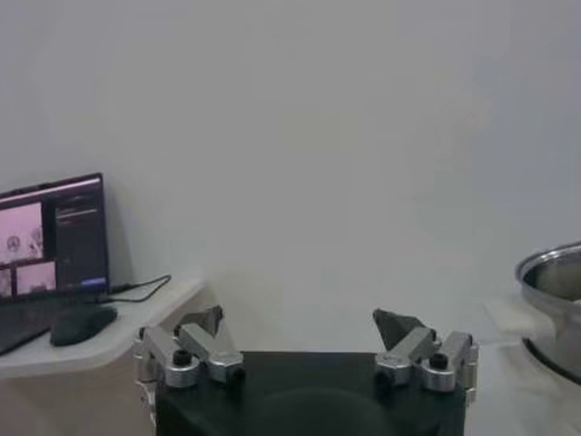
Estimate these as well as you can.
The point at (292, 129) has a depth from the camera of 750 mm.
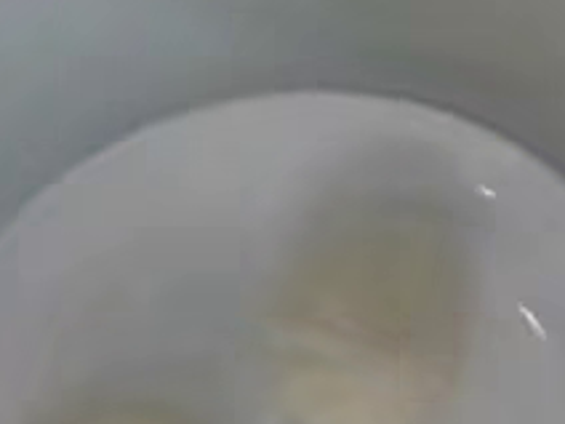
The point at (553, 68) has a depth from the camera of 369 mm.
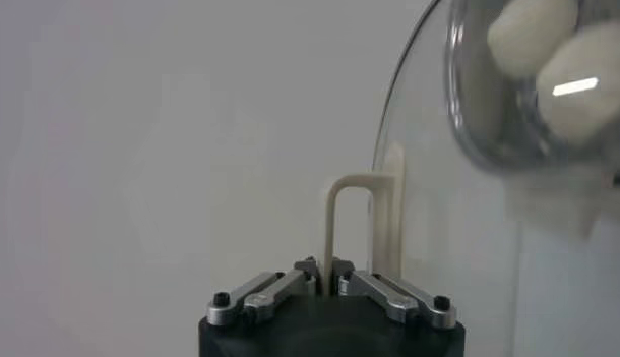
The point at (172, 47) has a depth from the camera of 587 mm.
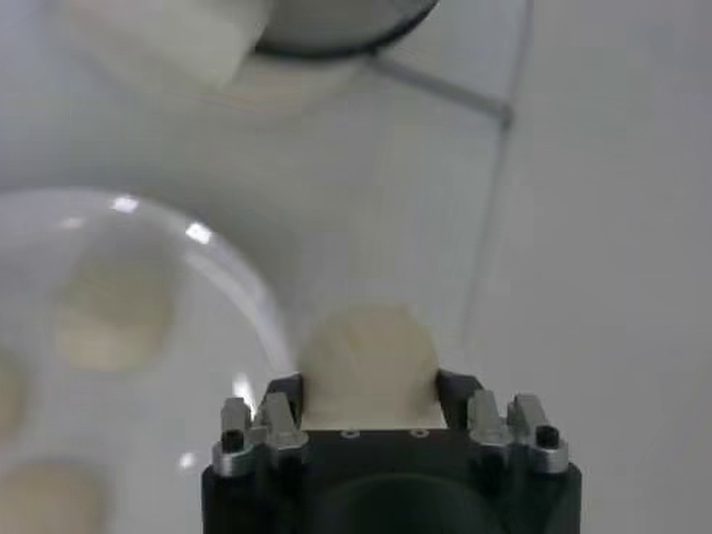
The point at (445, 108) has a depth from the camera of 519 mm.
